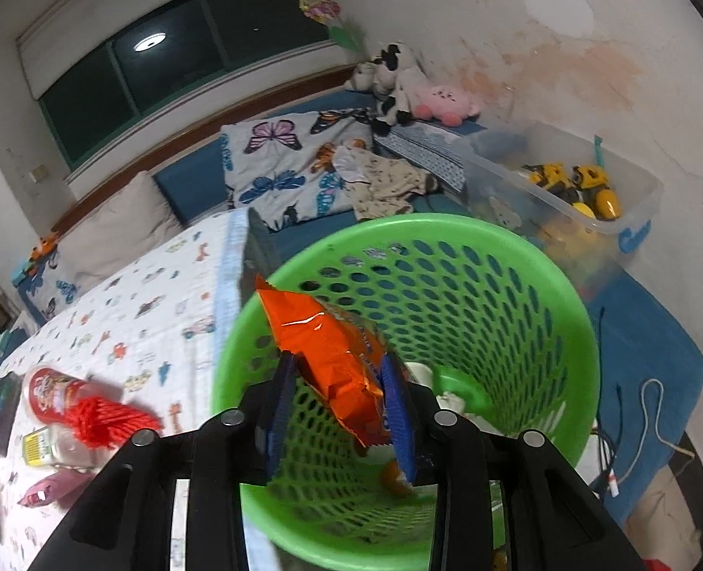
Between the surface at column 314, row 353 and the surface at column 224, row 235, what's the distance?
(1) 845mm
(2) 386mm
2
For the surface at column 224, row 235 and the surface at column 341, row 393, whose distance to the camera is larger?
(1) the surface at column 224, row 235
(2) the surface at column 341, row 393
1
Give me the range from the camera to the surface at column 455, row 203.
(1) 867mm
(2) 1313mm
1
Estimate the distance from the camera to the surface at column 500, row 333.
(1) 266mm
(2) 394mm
1
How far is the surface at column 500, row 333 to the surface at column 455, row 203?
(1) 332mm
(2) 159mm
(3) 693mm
3
